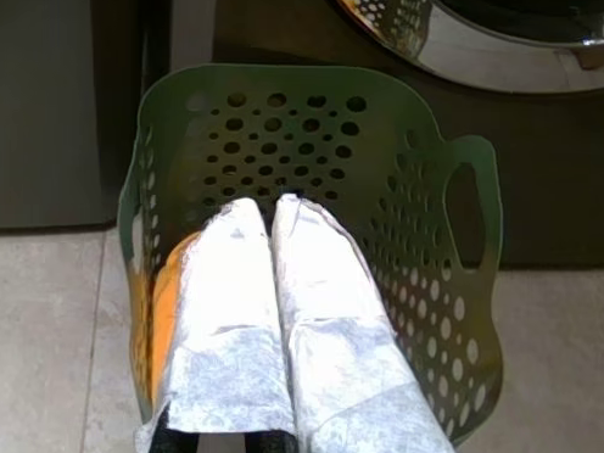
<question>Measure how far the surface at (519, 285) and the laundry basket at pixel (396, 166) are from each other. A rough figure will do. Say it as you would aloud.</question>
<answer>thirty-three centimetres</answer>
<question>In this image, is the surface at (593, 179) over 200 centimetres away from the camera?</question>
<answer>no</answer>
<question>Work out how far the laundry basket at pixel (396, 166) is from the camera's viewpoint. A rough figure will do. Say it as you would aloud.</question>
<answer>eighty-one centimetres</answer>
<question>I'd like the distance from the camera to the surface at (380, 14). A rough figure will do. Say it as you would aloud.</question>
<answer>seventy-two centimetres</answer>
<question>For this image, is the surface at (519, 285) less than 40 centimetres away from the camera?</question>
<answer>no</answer>
<question>how far away is the surface at (37, 410) from the camera in this shot
A rough figure will do. Say it as you would aloud.</question>
<answer>eighty-two centimetres</answer>
<question>What's the camera depth reading for the surface at (490, 438)? A rough figure will do. Say it as you would aloud.</question>
<answer>ninety centimetres</answer>
